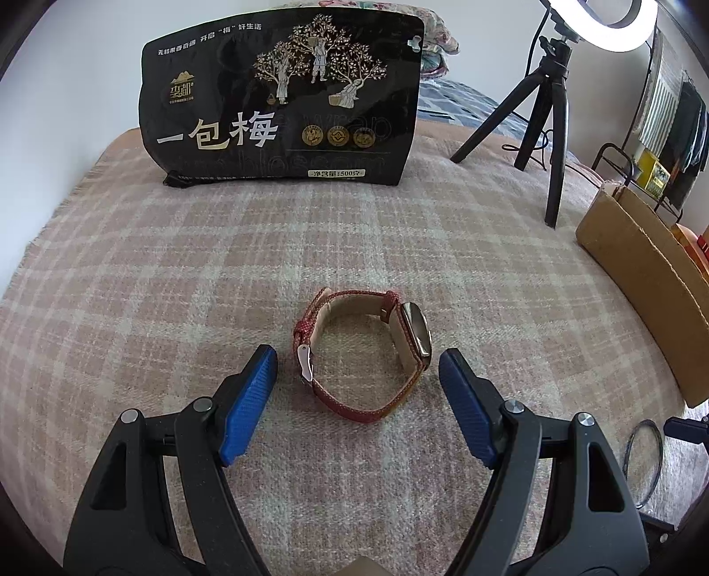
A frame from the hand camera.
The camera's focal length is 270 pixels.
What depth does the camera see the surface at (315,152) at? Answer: approx. 19.5 centimetres
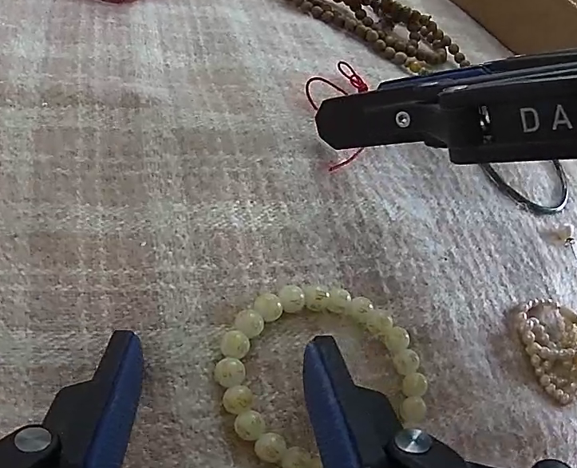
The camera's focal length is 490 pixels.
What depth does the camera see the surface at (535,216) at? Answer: approx. 21.4 centimetres
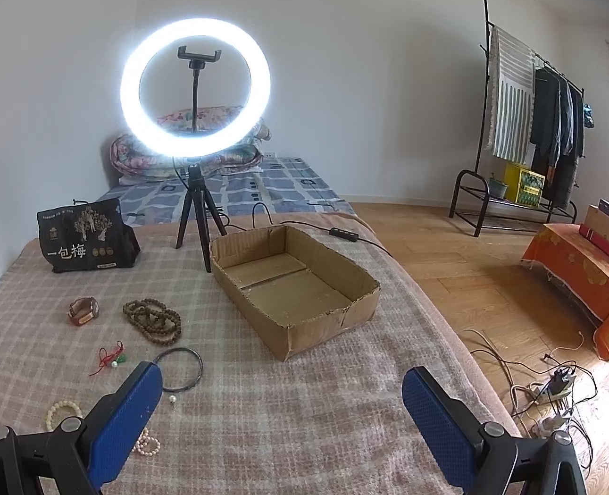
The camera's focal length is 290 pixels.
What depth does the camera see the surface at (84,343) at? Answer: approx. 32.1 centimetres
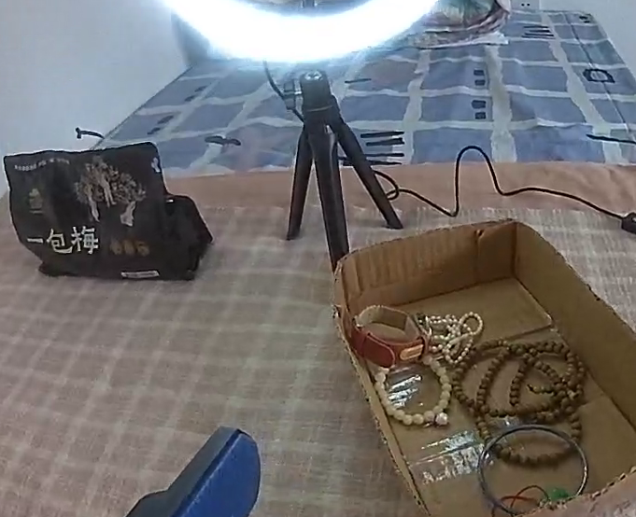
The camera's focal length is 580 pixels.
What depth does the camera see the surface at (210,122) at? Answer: approx. 97.8 centimetres
